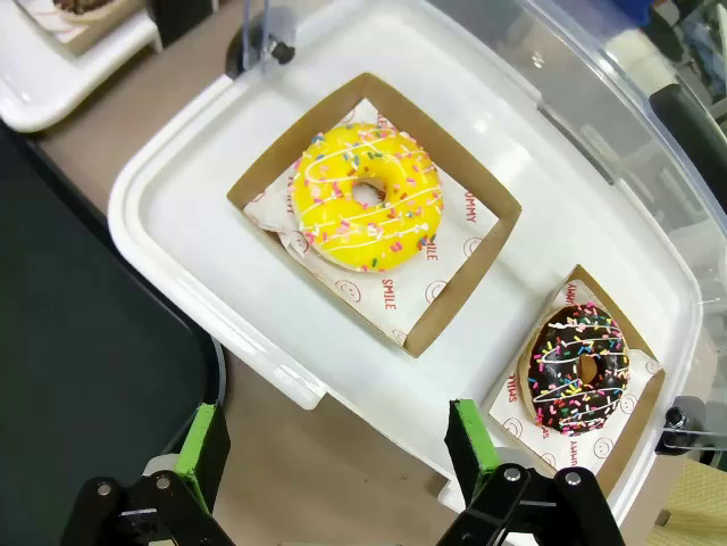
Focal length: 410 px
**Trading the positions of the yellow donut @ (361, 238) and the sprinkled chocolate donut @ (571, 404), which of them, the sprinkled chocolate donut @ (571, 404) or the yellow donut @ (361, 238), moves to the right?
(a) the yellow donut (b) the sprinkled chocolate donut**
(a)

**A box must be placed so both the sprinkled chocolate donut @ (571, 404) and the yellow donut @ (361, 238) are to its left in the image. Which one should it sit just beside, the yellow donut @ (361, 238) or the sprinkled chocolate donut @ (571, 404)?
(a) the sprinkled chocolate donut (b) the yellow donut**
(a)

